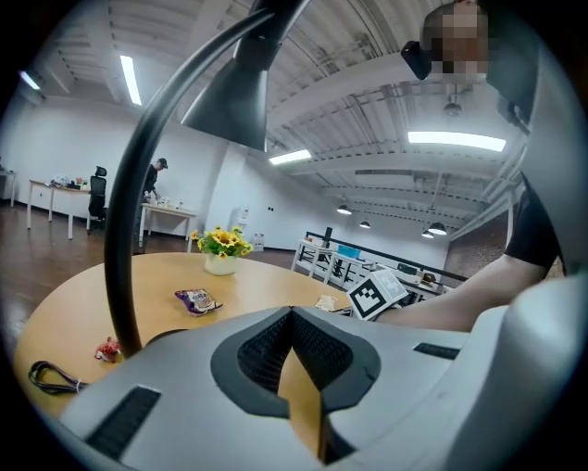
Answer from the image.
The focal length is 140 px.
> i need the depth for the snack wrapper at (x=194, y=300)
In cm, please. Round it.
26 cm
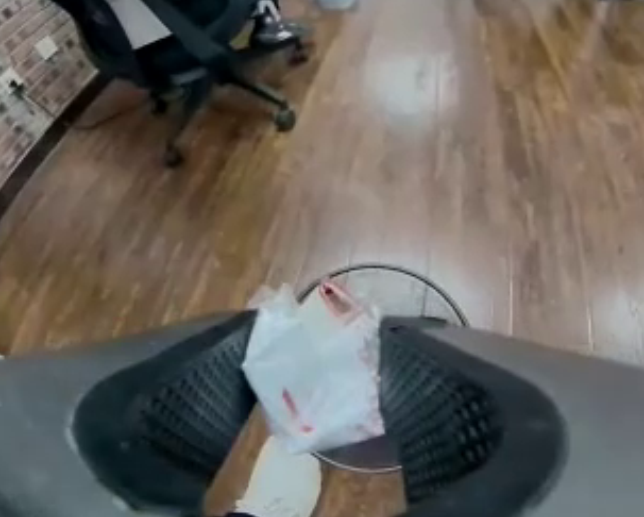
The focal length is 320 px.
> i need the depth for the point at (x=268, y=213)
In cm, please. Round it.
78 cm
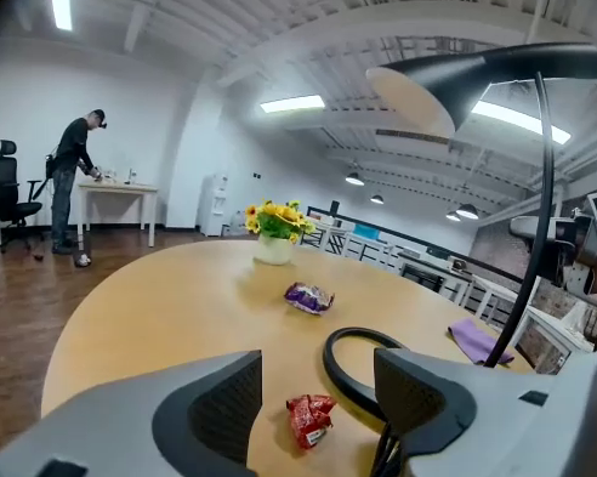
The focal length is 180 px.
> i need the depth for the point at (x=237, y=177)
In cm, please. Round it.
378 cm
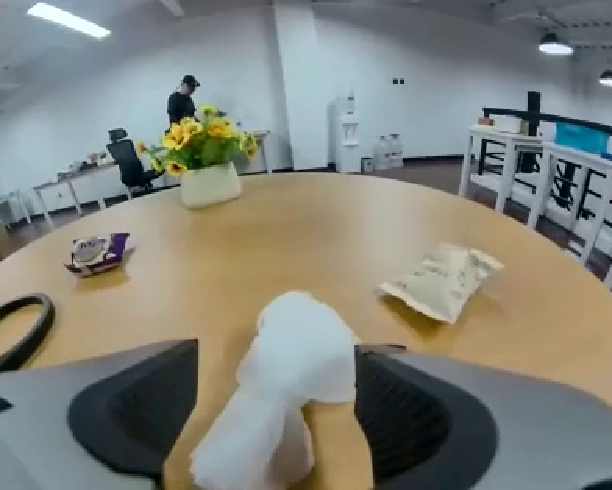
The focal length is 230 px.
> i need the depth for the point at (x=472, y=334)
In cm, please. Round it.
17 cm
